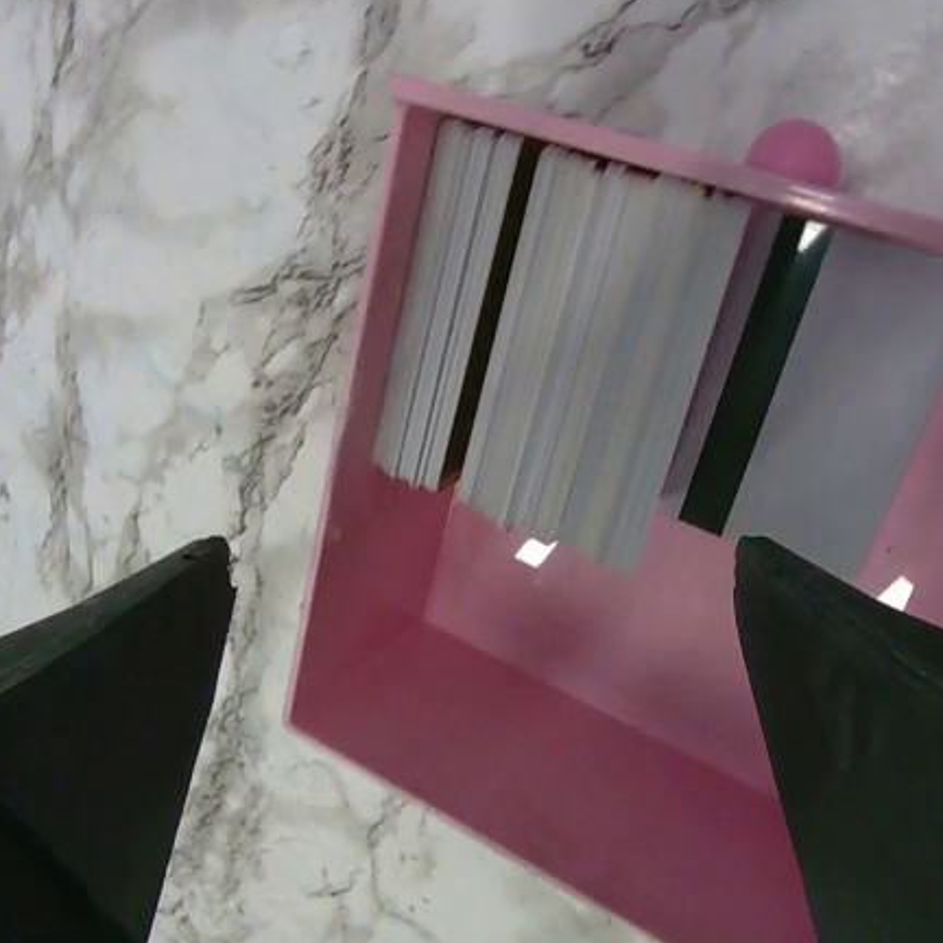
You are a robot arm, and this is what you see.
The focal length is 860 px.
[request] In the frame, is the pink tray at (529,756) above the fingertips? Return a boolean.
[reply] False.
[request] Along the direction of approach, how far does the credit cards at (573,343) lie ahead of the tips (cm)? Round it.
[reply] 5 centimetres more.
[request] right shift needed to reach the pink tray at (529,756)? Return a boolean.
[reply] True
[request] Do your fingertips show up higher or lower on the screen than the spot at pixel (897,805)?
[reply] In the 2D image, the fingertips appear higher than the spot at pixel (897,805).
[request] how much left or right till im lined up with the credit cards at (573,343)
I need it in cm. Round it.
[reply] Estimate: 2 centimetres right.
